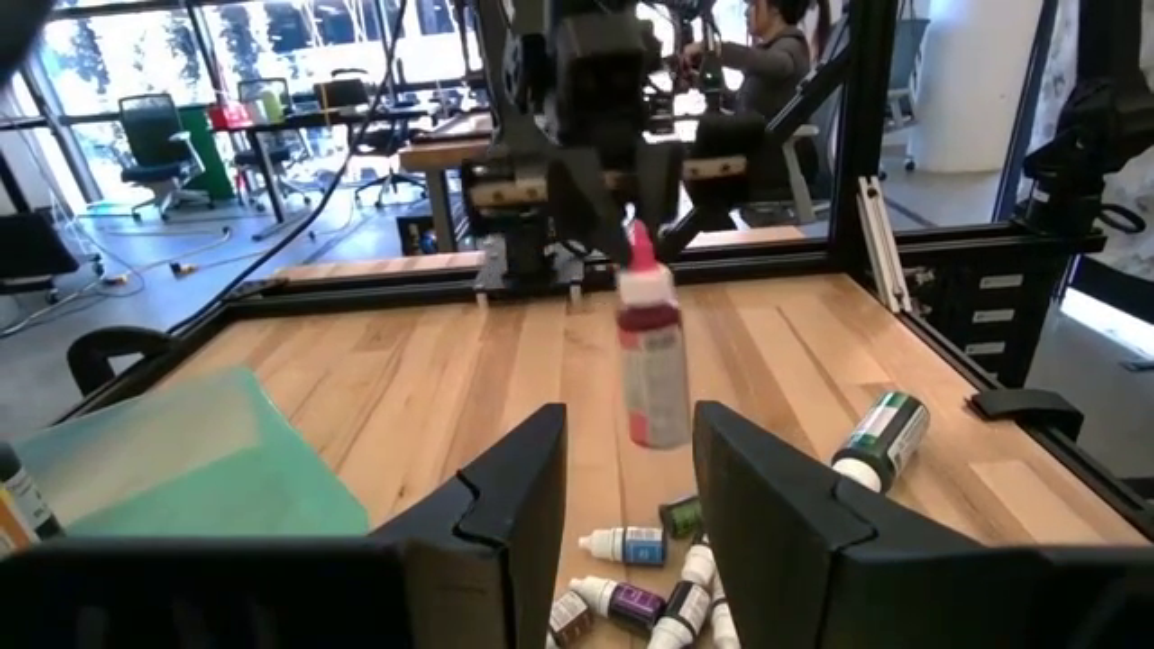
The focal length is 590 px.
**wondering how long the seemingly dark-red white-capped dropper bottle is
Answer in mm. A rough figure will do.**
119

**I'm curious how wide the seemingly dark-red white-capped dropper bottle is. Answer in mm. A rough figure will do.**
32

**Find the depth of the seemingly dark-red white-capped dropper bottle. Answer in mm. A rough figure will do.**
297

